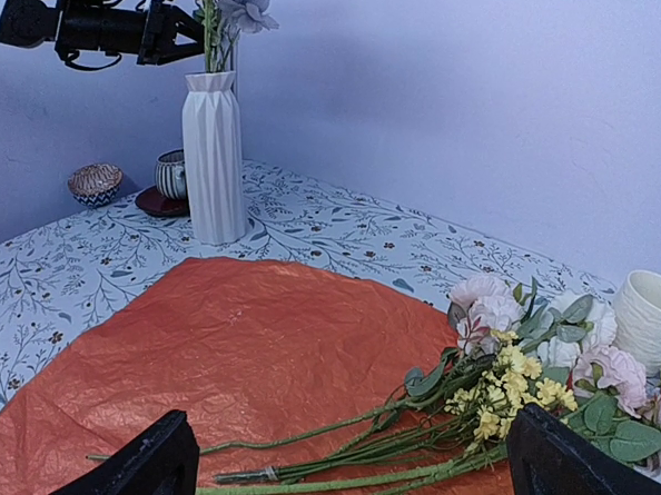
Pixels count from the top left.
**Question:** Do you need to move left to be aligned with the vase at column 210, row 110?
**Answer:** Yep.

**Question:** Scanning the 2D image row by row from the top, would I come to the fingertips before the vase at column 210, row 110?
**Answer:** Nope.

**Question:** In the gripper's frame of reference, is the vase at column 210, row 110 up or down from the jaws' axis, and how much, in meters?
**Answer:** Move the gripper 0.048m up.

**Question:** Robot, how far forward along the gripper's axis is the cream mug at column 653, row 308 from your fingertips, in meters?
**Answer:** 0.166m more.

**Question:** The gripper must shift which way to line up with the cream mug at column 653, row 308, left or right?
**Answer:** Looks like right.

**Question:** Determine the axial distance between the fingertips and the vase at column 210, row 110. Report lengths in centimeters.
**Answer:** Looks like 40.5cm.

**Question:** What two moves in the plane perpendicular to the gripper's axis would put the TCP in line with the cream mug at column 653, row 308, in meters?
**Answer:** Shift 0.303m to the right and 0.096m down.

